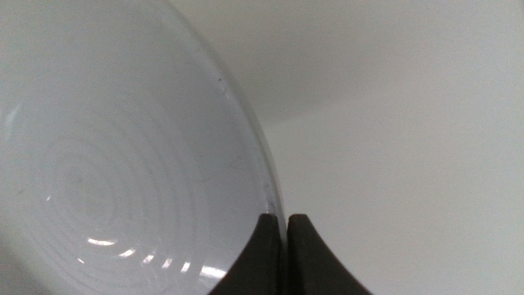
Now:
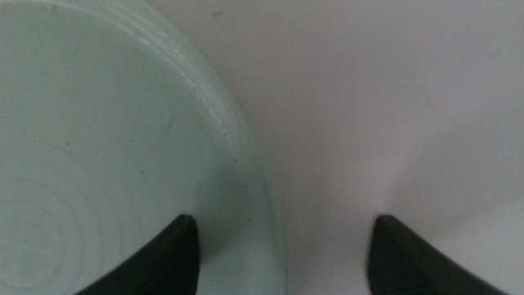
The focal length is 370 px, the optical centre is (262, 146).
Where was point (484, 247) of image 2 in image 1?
out of view
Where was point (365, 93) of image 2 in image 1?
out of view
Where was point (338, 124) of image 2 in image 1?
out of view
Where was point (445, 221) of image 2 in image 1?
out of view
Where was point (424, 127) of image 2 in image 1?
out of view
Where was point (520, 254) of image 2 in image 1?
out of view
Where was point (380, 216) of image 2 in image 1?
on the gripper
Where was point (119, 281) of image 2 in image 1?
on the gripper
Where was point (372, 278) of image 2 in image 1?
on the gripper
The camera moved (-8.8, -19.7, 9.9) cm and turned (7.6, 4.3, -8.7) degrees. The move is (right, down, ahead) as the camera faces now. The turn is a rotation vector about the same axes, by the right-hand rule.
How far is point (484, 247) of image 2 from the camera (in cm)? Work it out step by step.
Match in image 1: out of view, so can't triangulate
Estimated depth ≈ 12.1 cm
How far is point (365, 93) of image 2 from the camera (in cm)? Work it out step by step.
Match in image 1: out of view, so can't triangulate
Estimated depth ≈ 12.1 cm
